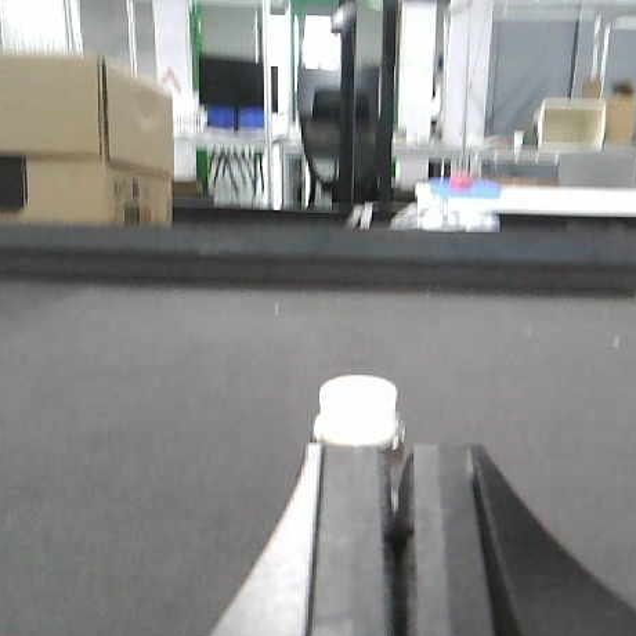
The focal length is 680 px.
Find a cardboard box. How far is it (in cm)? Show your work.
Pixel: (15, 190)
Edge pixels: (61, 222), (63, 159)
Size in the image = sqrt((63 - 61)^2 + (222 - 159)^2) = 63 px
Physical size: about 8.6 cm
Depth = focal length * physical size / size in the image = 680 * 8.6 / 63 = 92.8 cm
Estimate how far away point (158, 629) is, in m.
0.329
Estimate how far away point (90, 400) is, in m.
0.567
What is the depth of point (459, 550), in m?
0.089
